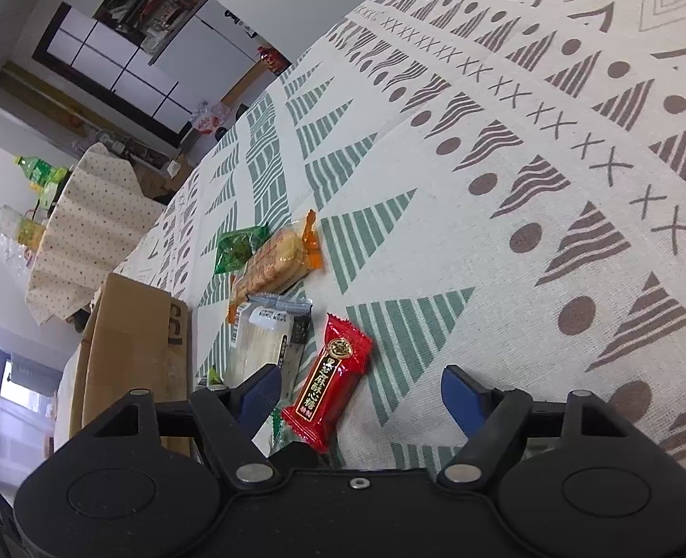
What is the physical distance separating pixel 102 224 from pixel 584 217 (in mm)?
1035

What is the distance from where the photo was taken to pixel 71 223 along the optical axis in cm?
74.7

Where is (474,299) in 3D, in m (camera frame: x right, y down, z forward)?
(0.061, 0.009, 0.156)

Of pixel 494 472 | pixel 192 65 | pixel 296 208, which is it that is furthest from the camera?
pixel 192 65

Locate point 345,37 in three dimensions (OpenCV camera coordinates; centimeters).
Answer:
(-0.1, -32.8, 40.2)

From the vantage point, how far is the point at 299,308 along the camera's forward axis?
8.62 inches

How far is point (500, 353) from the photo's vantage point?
13.6 cm

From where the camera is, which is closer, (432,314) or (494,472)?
(494,472)

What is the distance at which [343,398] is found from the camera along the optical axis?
17.7 cm

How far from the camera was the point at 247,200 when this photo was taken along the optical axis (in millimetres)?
393

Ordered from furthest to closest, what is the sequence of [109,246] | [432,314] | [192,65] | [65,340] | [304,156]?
[192,65], [65,340], [109,246], [304,156], [432,314]

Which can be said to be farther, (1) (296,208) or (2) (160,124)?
(2) (160,124)

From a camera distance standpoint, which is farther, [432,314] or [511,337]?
[432,314]

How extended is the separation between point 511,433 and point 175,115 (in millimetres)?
3552

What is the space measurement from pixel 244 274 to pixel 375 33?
12.72 inches

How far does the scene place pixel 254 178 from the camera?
0.404m

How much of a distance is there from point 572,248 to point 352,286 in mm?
126

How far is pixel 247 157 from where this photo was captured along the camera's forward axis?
433 mm

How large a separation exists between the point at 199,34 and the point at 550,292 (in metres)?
2.743

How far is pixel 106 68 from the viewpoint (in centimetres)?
220.0

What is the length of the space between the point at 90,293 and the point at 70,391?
13.95 inches

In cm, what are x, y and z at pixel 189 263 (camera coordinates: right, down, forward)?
(-19.6, -2.0, 42.3)

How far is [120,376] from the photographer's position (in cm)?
24.5
